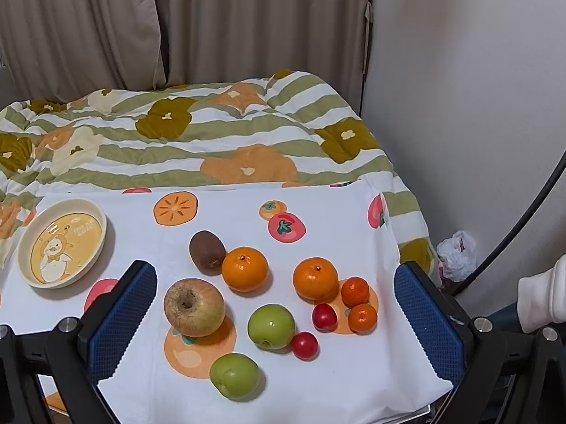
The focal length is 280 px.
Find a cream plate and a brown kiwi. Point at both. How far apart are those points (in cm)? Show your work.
Cream plate: at (62, 242), depth ≈ 38.4 cm
Brown kiwi: at (207, 251), depth ≈ 36.4 cm
Offset across the image ≈ 28.0 cm
Depth offset = 38.4 - 36.4 = 2.0 cm
Straight-line distance = √(offset across the image² + depth offset²) = √(28.0² + 2.0²) = 28.1 cm
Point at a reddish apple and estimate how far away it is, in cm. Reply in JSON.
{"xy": [193, 307], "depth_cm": 27.8}
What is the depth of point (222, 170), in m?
0.818
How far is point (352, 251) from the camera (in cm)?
40.4
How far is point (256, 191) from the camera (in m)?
0.505
